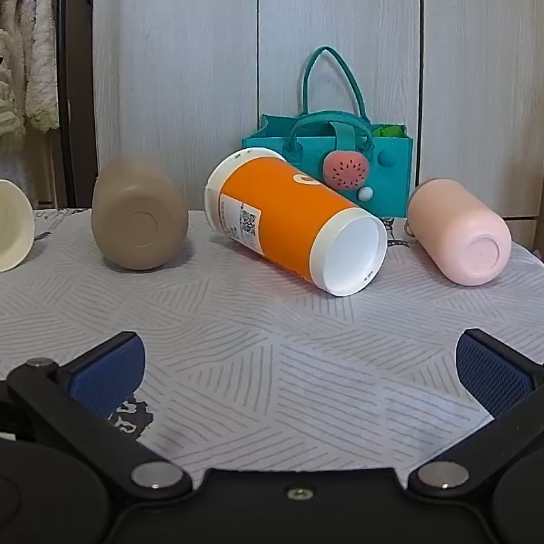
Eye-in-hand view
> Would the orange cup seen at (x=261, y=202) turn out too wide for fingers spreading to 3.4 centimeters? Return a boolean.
true
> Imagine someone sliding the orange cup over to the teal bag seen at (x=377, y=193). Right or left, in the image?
right
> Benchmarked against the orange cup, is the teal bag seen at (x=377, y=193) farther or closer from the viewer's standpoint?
farther
